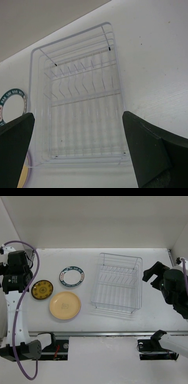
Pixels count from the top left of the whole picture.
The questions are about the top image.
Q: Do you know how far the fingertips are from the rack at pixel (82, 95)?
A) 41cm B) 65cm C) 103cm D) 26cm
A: A)
